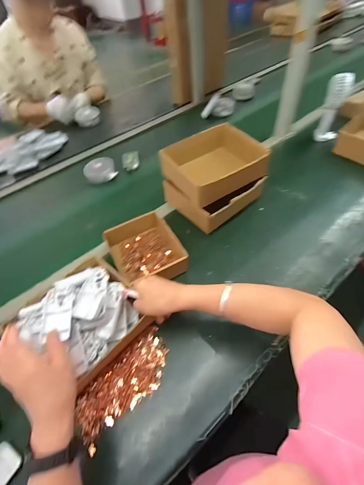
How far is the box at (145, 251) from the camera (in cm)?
56.9
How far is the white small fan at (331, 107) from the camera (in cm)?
80.5
